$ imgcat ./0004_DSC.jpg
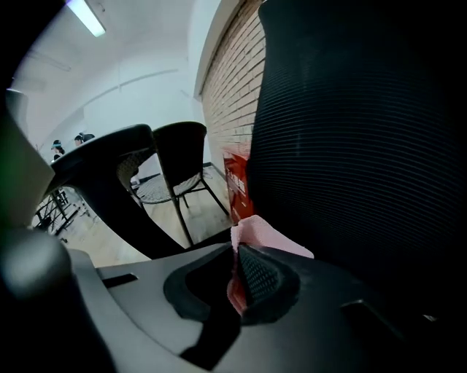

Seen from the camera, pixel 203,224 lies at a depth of 82.2 cm.
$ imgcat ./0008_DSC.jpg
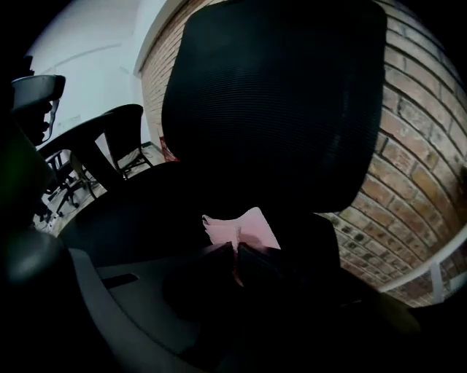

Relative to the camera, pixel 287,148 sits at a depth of 16.3 cm.
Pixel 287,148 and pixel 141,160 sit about 90.1 cm from each other.
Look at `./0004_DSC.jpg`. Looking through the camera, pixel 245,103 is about 60.1 cm away.
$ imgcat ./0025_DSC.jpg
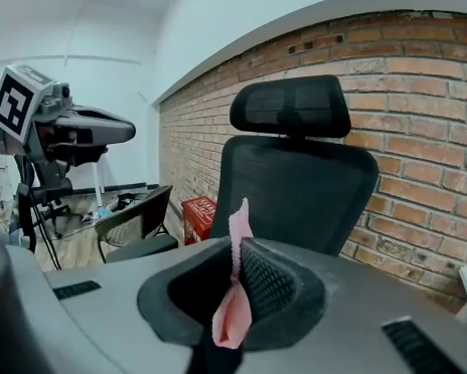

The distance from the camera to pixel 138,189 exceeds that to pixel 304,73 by 205.5 cm.
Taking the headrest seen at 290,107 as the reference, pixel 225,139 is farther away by 53.2 cm.
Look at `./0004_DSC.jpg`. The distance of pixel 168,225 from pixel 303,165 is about 104.9 cm.
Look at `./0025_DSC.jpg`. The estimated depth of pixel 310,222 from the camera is 43.1 cm.
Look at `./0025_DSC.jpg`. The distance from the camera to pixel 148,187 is 260.2 cm.
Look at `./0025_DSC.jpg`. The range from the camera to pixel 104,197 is 204.7 cm.
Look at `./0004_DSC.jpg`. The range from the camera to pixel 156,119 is 176.3 cm.
